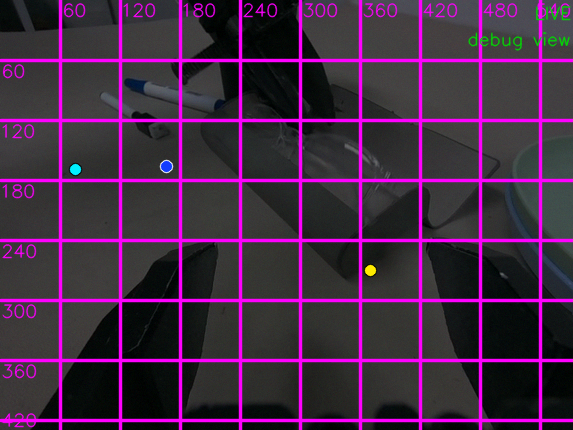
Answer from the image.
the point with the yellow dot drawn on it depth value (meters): 0.169
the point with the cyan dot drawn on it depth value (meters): 0.237
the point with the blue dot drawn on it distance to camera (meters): 0.241
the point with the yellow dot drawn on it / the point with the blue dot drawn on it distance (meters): 0.153
